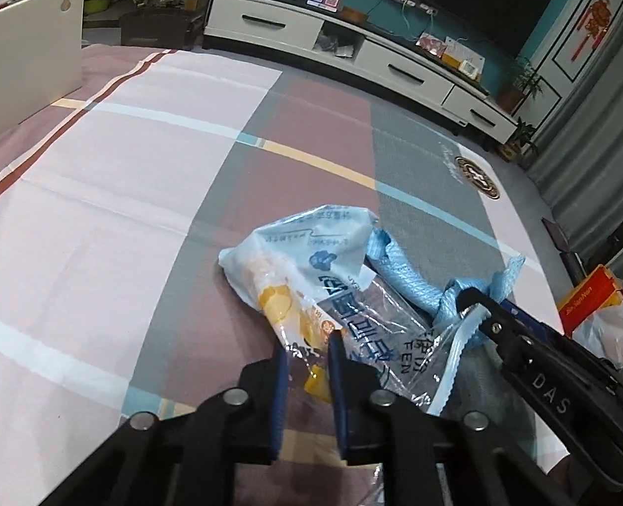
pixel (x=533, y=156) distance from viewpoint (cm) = 201.7
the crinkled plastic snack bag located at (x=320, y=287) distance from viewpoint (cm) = 13.5
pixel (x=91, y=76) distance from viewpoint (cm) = 23.0
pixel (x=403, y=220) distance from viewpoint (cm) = 24.3
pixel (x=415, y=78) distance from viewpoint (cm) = 149.3
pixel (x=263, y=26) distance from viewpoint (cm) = 127.1
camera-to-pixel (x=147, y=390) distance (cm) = 11.1
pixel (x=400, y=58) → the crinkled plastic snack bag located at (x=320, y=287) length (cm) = 175.7
